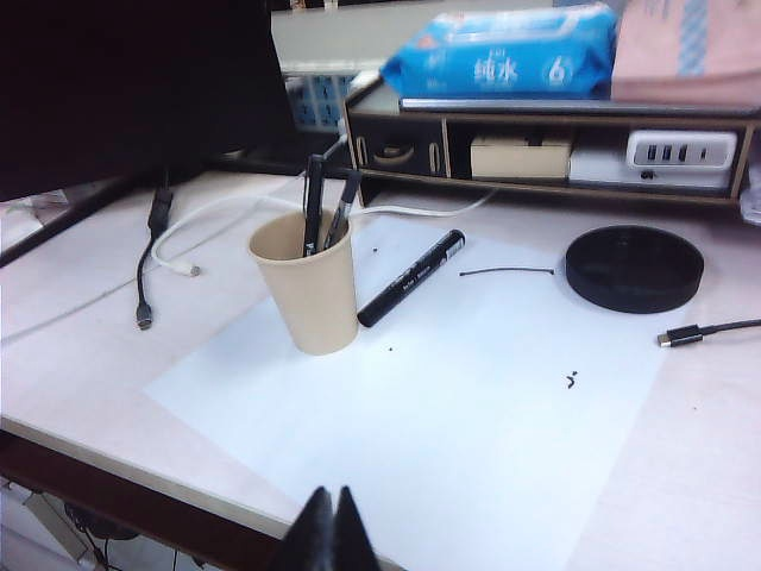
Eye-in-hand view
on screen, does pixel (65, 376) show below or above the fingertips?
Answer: above
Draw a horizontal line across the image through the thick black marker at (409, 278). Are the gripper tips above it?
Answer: no
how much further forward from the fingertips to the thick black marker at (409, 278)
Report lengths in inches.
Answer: 13.0
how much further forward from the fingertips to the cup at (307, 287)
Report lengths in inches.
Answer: 9.8
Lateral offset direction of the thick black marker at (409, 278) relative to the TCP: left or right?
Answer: right
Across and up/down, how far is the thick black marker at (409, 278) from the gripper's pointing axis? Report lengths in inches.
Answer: 0.8 right, 6.1 down
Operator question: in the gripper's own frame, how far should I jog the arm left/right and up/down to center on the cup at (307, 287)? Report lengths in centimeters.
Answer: 5.1 left, 11.3 down
